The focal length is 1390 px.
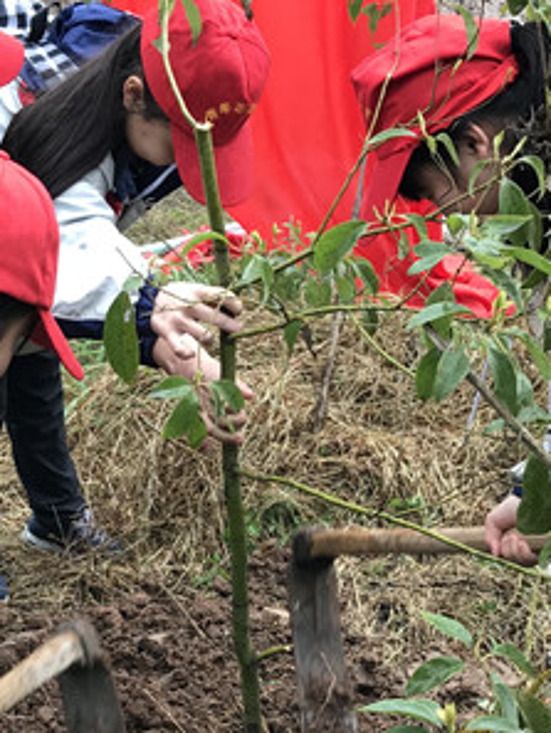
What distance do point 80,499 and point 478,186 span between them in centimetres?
155

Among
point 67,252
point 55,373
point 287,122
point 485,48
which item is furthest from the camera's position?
point 287,122

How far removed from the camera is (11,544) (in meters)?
3.36

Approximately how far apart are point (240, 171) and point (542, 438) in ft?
4.08

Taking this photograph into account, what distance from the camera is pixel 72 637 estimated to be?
223 cm

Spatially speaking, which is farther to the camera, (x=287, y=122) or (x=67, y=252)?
(x=287, y=122)

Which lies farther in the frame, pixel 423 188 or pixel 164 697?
pixel 164 697

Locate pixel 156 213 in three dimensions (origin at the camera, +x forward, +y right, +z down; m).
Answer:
(5.30, -0.45, -0.58)

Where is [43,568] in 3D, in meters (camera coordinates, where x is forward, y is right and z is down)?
(3.24, -0.55, 0.48)

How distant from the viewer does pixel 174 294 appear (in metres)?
2.24

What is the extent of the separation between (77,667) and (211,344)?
81cm

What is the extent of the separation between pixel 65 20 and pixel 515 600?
5.50 feet

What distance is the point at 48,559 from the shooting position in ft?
10.8

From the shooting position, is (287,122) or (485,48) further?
(287,122)

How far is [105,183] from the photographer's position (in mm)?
2775

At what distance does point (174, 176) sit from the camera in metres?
2.96

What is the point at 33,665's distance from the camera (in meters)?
2.14

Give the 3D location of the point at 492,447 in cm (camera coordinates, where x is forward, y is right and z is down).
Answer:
(366, 56, 22)

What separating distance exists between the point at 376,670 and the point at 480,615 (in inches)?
12.2

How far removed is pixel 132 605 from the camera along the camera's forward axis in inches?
119

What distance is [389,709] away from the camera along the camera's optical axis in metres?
1.32

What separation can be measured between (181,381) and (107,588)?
177 cm

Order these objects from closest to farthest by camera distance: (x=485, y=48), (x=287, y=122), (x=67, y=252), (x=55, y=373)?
1. (x=485, y=48)
2. (x=67, y=252)
3. (x=55, y=373)
4. (x=287, y=122)
